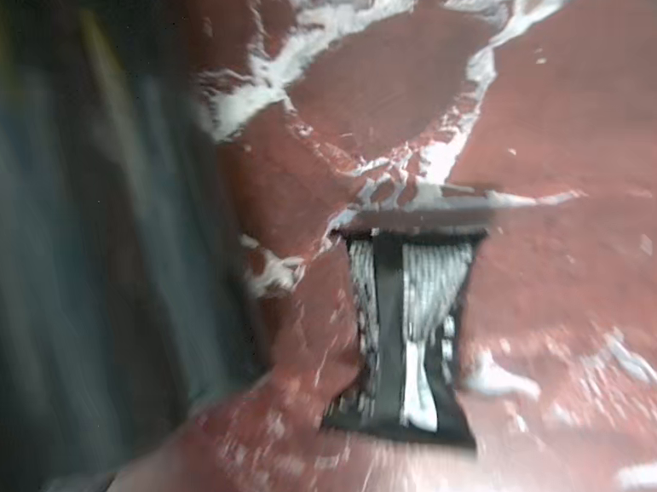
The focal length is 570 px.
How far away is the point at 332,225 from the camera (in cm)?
22.7

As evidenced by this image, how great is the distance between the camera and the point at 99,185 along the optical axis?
16.1cm

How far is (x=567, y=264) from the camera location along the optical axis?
0.20m

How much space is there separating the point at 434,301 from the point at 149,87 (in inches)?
4.69

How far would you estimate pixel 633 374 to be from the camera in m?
0.20

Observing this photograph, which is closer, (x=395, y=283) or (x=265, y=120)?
(x=395, y=283)

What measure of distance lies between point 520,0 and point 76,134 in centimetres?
15.0

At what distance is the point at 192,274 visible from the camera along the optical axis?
0.627 ft

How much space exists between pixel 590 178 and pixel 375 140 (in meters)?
0.08

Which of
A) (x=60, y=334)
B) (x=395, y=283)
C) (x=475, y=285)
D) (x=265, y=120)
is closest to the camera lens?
(x=60, y=334)

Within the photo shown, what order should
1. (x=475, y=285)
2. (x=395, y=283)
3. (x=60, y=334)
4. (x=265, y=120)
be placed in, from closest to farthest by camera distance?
(x=60, y=334) < (x=395, y=283) < (x=475, y=285) < (x=265, y=120)

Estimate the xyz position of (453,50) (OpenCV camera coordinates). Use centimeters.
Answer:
(4.4, -6.5, 20.9)

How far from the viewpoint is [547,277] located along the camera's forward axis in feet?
0.66

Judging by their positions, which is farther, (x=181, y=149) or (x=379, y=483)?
(x=379, y=483)

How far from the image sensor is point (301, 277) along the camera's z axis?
0.23m

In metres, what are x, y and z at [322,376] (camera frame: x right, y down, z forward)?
(-0.003, 0.050, 0.232)

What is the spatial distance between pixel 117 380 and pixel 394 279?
9.1 centimetres

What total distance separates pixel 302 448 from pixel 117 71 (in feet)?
0.50

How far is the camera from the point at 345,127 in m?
0.22

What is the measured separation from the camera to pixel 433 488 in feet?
0.72

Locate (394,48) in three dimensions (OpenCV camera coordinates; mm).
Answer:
(24, -68, 216)

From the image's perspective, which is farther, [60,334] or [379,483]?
[379,483]

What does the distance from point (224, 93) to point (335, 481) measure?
15.6 cm
